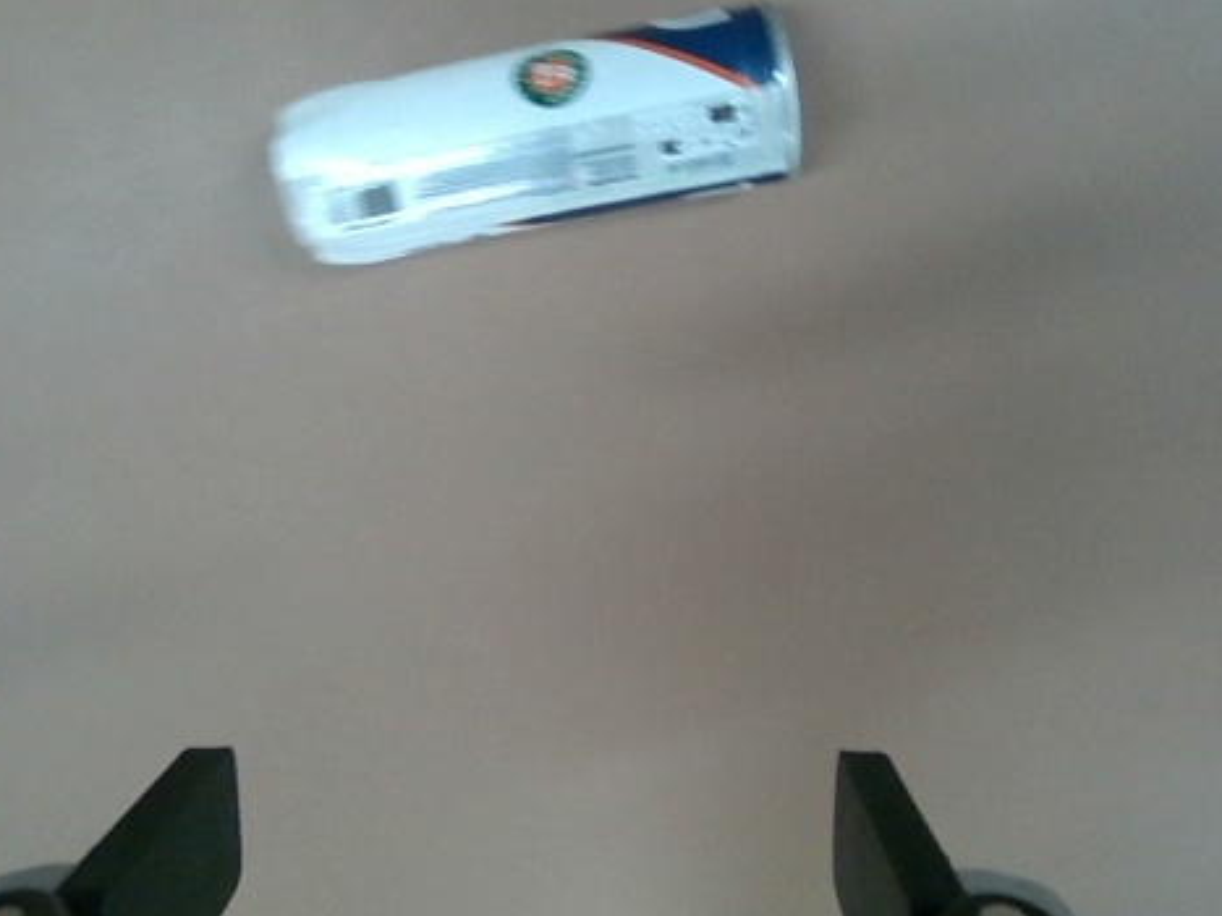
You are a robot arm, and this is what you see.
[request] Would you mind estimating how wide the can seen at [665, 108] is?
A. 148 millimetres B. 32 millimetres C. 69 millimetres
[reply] C
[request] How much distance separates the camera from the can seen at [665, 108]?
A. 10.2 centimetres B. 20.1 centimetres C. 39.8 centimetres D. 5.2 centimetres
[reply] C
